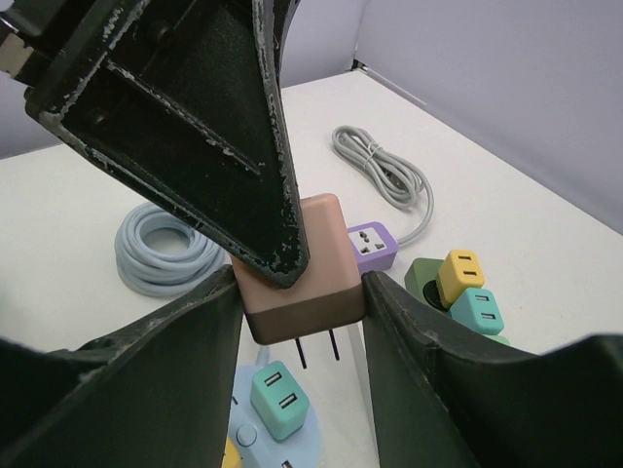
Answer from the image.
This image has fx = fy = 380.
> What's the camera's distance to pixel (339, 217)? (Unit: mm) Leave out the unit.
130
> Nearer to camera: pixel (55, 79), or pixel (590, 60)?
pixel (55, 79)
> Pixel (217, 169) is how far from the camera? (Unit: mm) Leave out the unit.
112
